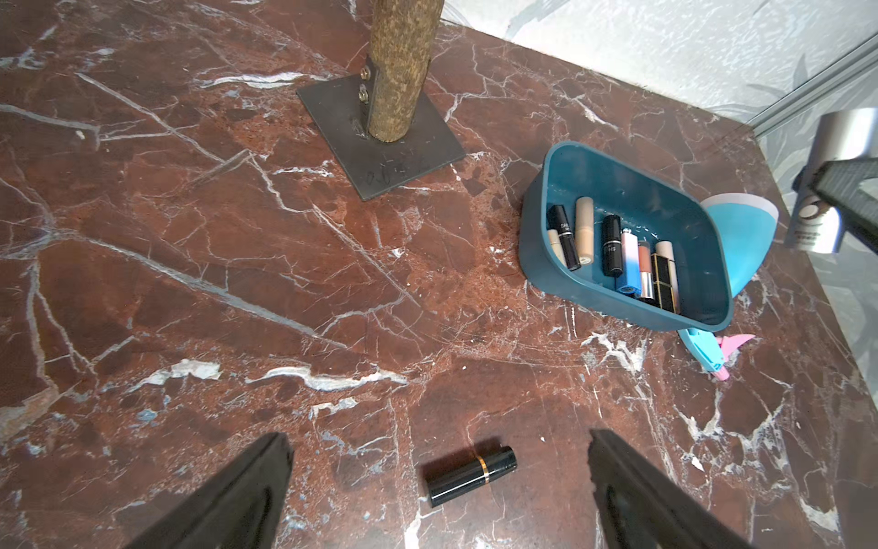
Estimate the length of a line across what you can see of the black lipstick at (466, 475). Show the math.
True span ≈ 7.6 cm
Opposite edges: (428, 493), (514, 455)
Span in pixels = √((514 - 428)² + (493 - 455)²) = 94 px
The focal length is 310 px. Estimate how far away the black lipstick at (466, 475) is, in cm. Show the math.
Depth = focal length × true span / span in pixels = 310 × 7.6 / 94 = 25.1 cm
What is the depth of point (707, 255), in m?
0.373
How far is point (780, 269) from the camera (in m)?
0.508
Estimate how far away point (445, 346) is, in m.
0.293
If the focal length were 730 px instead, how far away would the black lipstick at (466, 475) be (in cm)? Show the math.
Depth = focal length × true span / span in pixels = 730 × 7.6 / 94 = 59.0 cm
